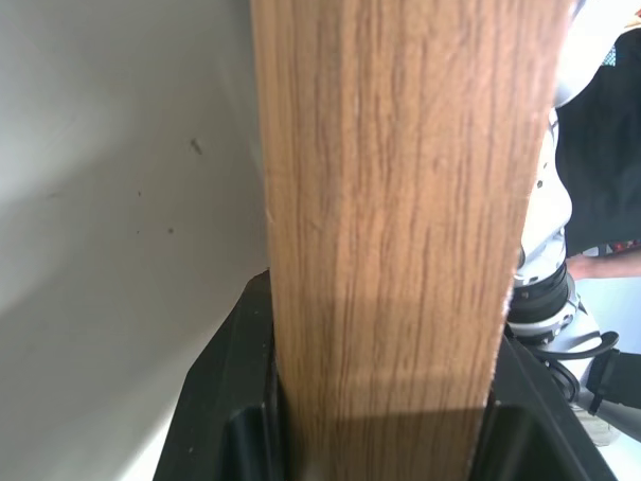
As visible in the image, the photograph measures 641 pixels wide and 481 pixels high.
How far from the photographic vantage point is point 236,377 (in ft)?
0.200

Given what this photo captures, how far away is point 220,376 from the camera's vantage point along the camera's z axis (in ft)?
0.203

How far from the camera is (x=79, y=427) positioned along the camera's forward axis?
10.9 cm

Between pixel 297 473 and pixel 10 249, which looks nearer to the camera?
pixel 297 473

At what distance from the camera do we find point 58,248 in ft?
0.346

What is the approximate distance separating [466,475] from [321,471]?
2.2cm

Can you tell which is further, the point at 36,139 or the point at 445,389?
the point at 36,139

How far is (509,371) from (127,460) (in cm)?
11.1

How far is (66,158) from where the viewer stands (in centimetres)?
10.7

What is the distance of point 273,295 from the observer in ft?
0.192

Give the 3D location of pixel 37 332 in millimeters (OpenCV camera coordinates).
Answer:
(-69, 23, 101)

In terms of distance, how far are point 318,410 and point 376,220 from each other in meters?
0.028

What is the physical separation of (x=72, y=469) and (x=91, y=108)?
0.096 meters

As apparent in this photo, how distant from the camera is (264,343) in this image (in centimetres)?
6.6

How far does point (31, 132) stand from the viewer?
100 millimetres

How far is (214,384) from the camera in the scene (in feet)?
0.200

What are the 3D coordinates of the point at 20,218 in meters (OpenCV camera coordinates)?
(-0.072, -0.005, 0.098)

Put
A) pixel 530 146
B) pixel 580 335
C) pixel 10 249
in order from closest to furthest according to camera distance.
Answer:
pixel 530 146 → pixel 10 249 → pixel 580 335

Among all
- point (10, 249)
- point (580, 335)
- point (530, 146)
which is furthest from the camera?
point (580, 335)

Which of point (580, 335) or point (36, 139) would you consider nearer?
point (36, 139)

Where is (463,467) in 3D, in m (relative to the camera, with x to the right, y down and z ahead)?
(0.021, 0.034, 0.061)
